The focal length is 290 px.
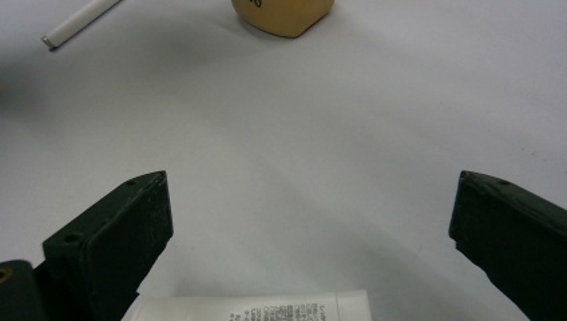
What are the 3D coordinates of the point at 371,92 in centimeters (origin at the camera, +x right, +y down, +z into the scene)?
(5.6, -4.2, 18.4)

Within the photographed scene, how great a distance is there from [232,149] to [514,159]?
0.495 ft

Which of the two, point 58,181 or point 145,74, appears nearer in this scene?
point 58,181

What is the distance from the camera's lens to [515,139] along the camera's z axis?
154 millimetres

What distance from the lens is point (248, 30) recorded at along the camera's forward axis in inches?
9.29

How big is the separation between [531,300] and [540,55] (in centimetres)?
18.4

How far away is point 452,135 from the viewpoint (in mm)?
160

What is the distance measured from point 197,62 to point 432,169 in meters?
0.179

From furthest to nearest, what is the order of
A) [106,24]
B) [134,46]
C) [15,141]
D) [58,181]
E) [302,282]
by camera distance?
[106,24] > [134,46] > [15,141] > [58,181] > [302,282]

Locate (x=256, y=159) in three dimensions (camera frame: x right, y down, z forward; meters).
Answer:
(-0.015, 0.000, 0.167)

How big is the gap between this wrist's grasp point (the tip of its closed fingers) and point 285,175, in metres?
0.047

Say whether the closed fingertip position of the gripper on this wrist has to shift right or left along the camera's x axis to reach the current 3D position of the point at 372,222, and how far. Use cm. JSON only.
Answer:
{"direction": "right", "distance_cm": 3.4}

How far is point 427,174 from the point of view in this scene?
14.9 centimetres

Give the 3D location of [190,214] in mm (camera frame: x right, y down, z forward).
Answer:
(-49, 29, 154)

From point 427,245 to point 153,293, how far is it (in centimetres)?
12.8

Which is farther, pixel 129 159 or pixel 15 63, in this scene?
pixel 15 63

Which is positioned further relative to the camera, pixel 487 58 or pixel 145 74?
pixel 145 74

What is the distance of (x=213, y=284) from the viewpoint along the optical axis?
133 mm

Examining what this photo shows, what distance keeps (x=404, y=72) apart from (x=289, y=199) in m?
0.115

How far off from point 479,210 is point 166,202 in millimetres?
89

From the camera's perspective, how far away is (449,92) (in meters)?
0.176

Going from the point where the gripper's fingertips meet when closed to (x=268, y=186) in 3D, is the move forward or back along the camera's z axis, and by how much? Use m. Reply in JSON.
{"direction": "forward", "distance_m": 0.045}

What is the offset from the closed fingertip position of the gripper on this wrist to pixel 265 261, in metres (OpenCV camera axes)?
(-0.017, 0.041, 0.024)

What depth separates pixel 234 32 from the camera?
0.236m

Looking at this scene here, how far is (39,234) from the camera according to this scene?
6.24 inches

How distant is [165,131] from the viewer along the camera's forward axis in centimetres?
18.8

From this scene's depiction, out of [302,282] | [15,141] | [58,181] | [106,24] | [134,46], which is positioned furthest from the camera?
[106,24]
